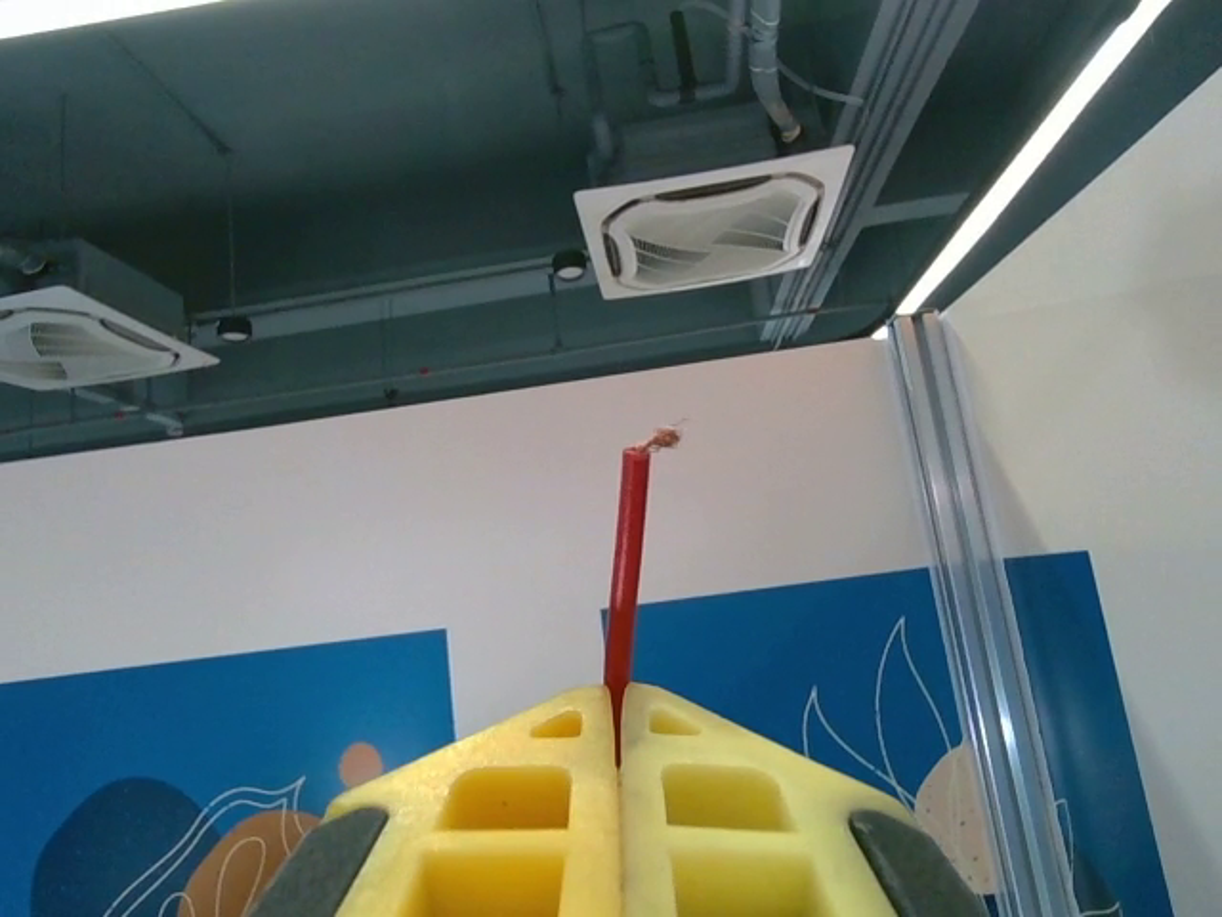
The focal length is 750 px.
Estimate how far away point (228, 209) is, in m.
3.42
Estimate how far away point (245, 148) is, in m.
3.11
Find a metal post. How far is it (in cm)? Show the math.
Position in the image: (969, 574)
Edge pixels: (941, 626), (1012, 611)
Apparent span = √((1012 - 941)² + (626 - 611)²) = 73 px
Actual span ≈ 5.0 cm
Depth = focal length × actual span / apparent span = 750 × 5.0 / 73 = 51.4 cm
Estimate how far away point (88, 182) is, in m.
3.13
